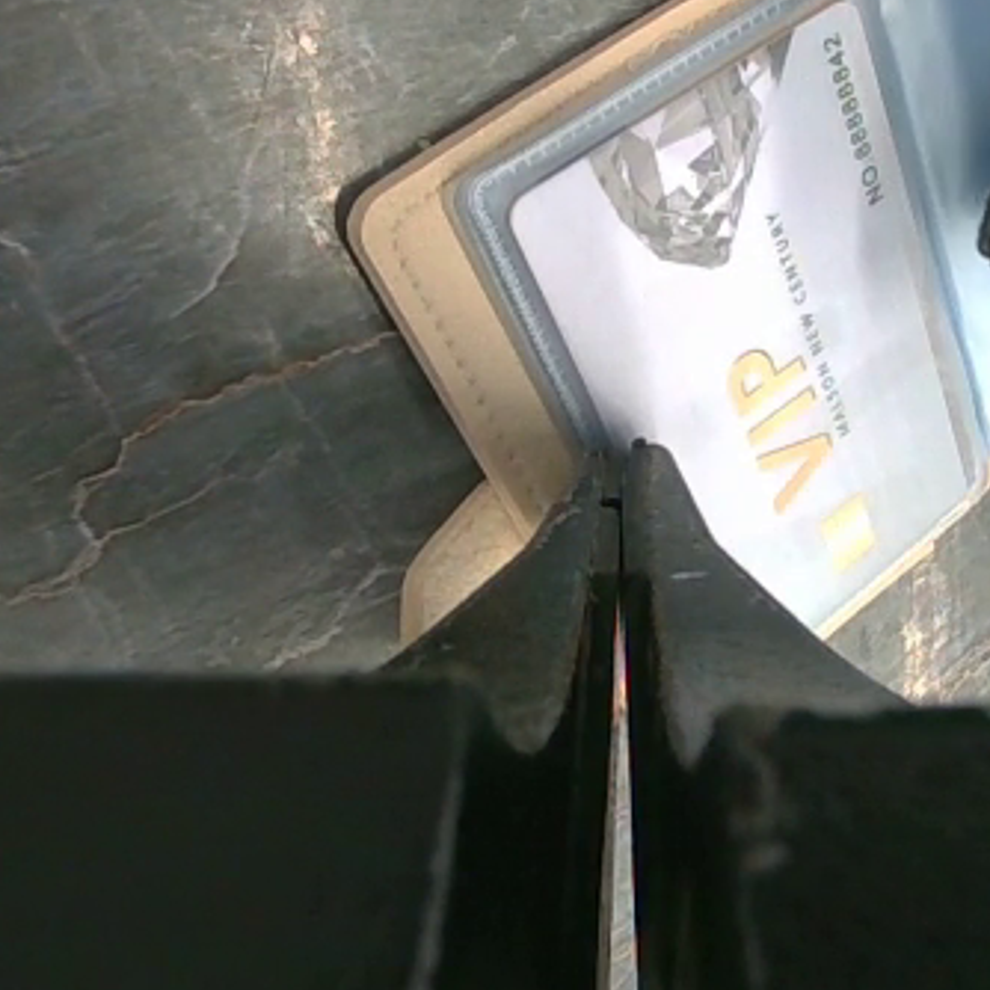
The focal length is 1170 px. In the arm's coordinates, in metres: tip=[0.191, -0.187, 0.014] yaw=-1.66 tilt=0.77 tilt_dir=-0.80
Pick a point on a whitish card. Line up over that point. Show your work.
Whitish card: at (742, 330)
Where the gripper would land: (587, 459)
Error right in the image ≈ 0.022 m
Error up in the image ≈ 0.016 m
Image right, in the arm's axes = (cos(yaw), sin(yaw)) = (cos(-1.66), sin(-1.66)) = (-0.089, -0.996)
Image up, in the arm's axes = (-sin(yaw), cos(yaw)) = (0.996, -0.089)
Move = error right · image right + error up · image up = 0.022 · (-0.089, -0.996) + 0.016 · (0.996, -0.089) = (0.014, -0.023) m
Target = tip + move = (0.191, -0.187) + (0.014, -0.023) = (0.205, -0.210) m
Length of the move = √(0.014² + (-0.023)²) = 0.027 m
Lined up already (within 0.02 m)? 0.027 ≥ 0.02, so no
